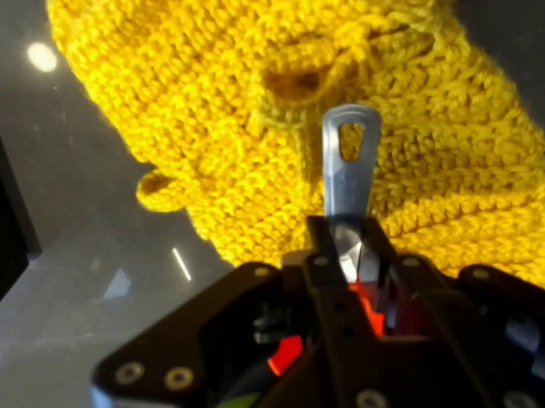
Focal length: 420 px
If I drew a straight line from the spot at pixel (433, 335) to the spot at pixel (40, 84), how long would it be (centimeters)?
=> approx. 21.0 centimeters
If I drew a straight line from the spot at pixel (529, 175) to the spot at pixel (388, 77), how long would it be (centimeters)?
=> approx. 7.1 centimeters
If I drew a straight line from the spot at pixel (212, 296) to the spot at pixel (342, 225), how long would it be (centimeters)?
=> approx. 6.9 centimeters
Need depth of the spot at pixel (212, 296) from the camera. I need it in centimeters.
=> approx. 10.8 centimeters
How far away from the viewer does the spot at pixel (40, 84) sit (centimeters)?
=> approx. 20.8 centimeters
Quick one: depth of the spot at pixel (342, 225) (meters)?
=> approx. 0.160 meters
